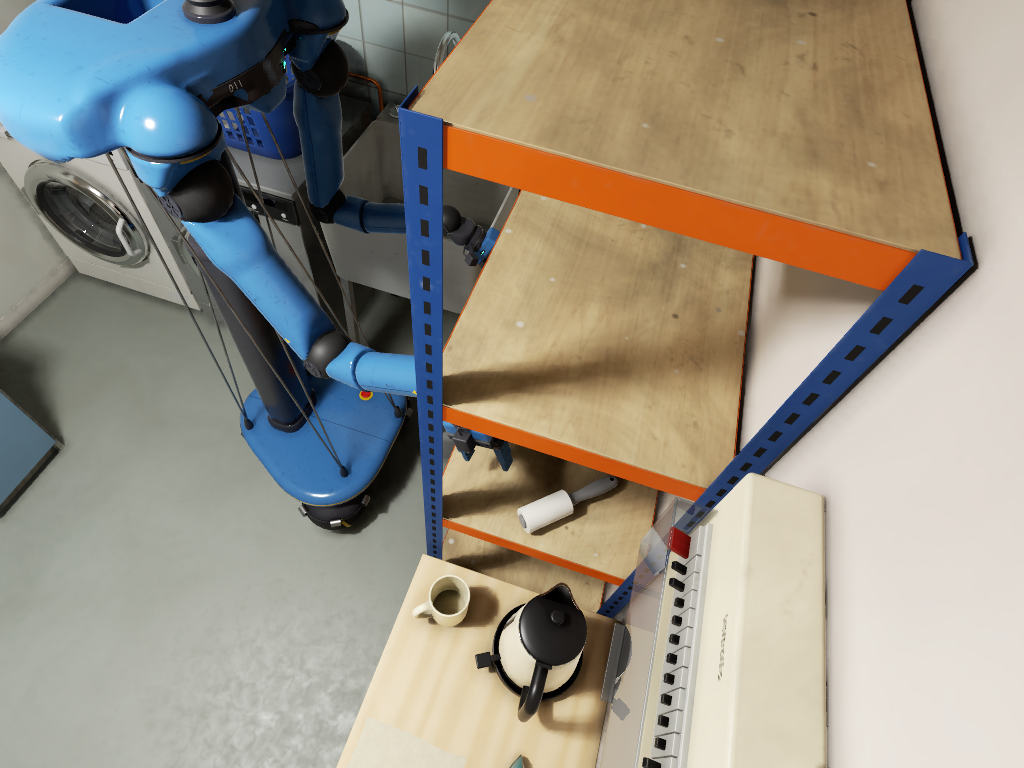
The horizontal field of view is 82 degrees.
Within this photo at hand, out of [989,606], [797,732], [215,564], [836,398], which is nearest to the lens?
[989,606]

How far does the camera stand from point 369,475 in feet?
6.339

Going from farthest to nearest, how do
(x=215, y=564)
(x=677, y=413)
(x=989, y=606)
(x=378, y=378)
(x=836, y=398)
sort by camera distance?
1. (x=215, y=564)
2. (x=378, y=378)
3. (x=677, y=413)
4. (x=836, y=398)
5. (x=989, y=606)

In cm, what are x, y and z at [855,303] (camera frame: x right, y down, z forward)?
(35.9, -8.4, 61.0)

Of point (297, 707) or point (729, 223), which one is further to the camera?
point (297, 707)

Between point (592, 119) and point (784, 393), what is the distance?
43.1cm

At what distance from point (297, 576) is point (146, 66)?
63.19 inches

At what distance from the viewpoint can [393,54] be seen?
1.973 metres

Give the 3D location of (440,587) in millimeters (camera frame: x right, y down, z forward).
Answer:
(-146, 415, 1191)

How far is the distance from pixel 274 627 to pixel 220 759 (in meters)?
0.366

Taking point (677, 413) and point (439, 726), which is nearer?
point (677, 413)

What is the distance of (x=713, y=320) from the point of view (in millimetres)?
958

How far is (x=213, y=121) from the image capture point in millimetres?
878

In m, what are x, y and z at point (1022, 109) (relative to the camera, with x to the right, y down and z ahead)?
(0.379, -0.204, 0.434)

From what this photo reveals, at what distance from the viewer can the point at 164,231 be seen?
2.142 meters

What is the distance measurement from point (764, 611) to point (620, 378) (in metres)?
0.441

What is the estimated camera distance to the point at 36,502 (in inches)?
80.19

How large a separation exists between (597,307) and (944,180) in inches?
20.08

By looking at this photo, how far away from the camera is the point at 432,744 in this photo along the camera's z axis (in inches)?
42.23

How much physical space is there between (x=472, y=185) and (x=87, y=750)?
211.9cm

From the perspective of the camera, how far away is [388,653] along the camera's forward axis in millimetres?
1151

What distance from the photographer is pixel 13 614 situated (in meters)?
1.835

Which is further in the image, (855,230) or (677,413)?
(677,413)
